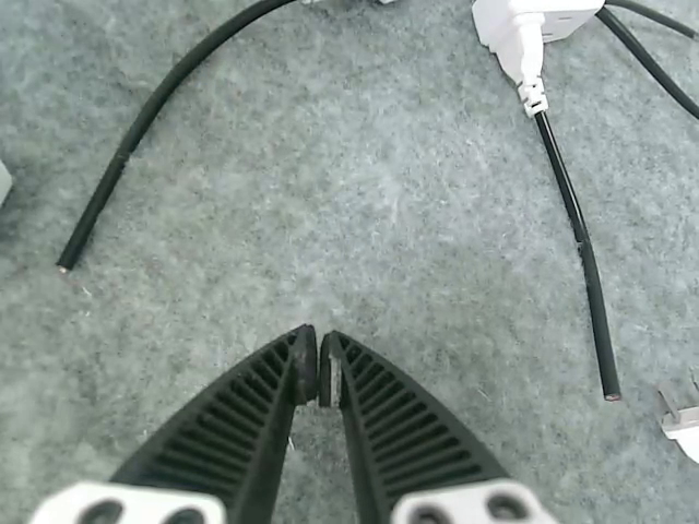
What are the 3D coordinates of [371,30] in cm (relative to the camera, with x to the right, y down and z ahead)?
(0.5, -9.6, 20.4)

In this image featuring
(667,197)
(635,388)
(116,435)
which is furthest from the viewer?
(667,197)

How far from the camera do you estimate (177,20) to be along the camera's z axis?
0.176 metres

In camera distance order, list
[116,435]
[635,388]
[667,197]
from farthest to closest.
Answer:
[667,197] > [635,388] > [116,435]

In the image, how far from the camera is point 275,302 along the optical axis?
0.159m

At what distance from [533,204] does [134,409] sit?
0.164m

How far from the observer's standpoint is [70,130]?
154 millimetres

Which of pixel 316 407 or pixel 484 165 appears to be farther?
pixel 484 165

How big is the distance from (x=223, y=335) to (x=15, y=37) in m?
0.116

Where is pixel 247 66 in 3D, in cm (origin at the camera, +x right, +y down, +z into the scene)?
(-4.1, -7.2, 18.0)

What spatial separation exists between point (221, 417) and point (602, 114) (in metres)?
0.222

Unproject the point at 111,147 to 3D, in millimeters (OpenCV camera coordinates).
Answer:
(-78, -36, 156)

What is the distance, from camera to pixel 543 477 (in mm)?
171

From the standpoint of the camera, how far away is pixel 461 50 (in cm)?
21.7

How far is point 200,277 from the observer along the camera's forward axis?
15.4 cm

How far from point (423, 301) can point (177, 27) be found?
0.131 metres

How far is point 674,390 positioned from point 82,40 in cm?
25.6

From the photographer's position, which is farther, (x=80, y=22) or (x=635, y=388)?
(x=635, y=388)

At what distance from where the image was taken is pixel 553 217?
0.676 feet

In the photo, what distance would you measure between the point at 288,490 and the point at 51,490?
0.062m

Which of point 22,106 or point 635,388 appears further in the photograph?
point 635,388

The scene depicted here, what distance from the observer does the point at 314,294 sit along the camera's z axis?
0.164 m

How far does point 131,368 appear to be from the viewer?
0.461 ft
